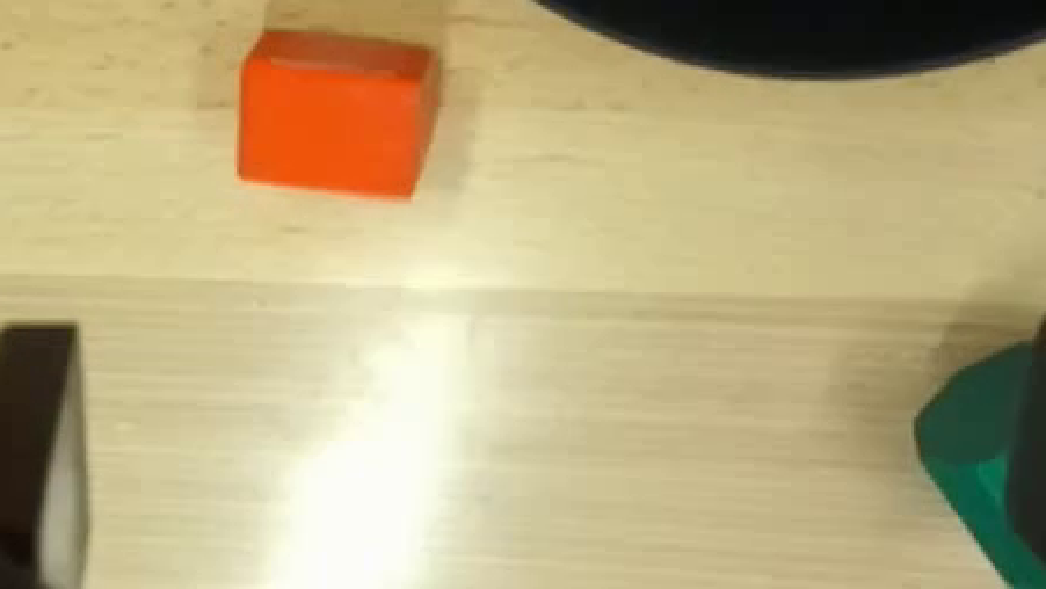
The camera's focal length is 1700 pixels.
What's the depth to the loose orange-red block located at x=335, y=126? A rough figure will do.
About 14 inches from the camera.
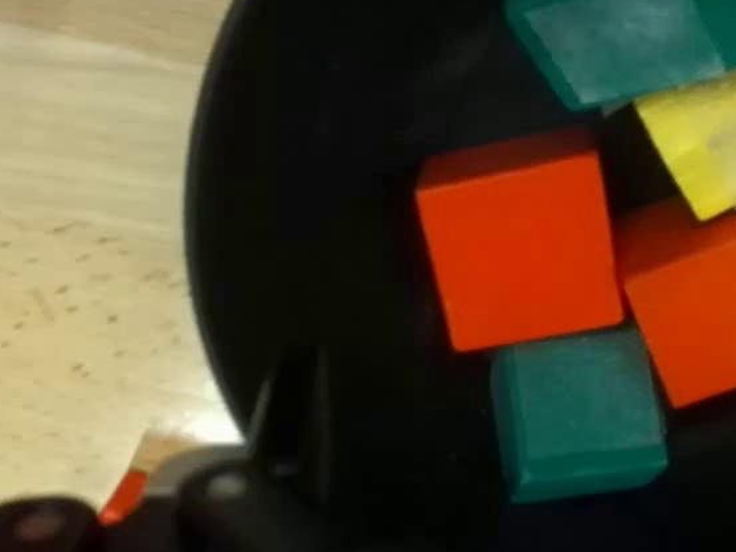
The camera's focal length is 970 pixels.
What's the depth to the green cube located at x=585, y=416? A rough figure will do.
About 8 inches from the camera.
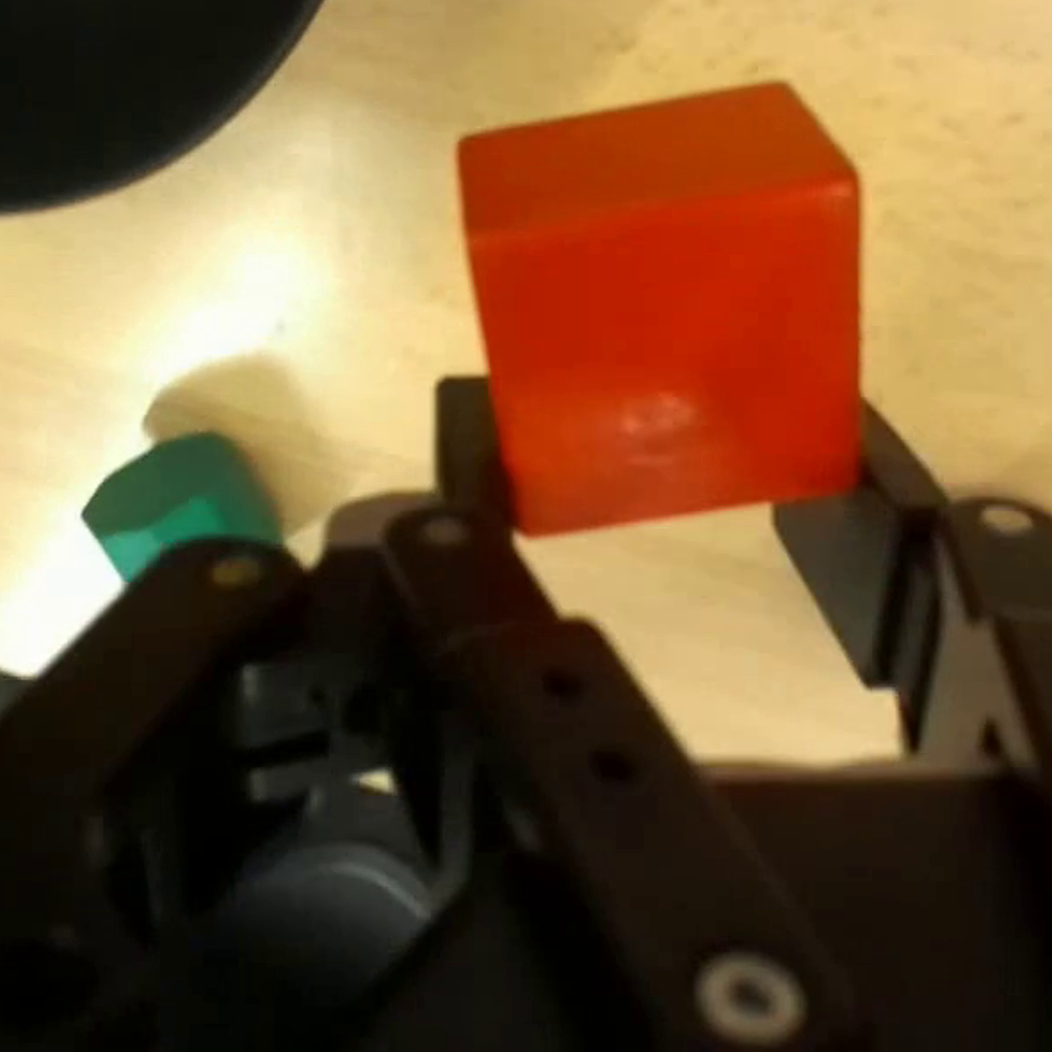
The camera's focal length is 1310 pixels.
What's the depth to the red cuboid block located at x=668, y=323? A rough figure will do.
About 5 inches from the camera.
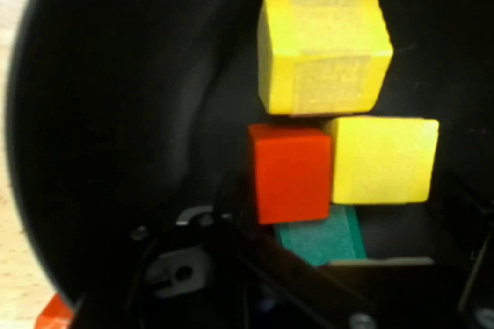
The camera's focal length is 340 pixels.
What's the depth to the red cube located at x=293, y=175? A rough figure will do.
About 5 inches from the camera.
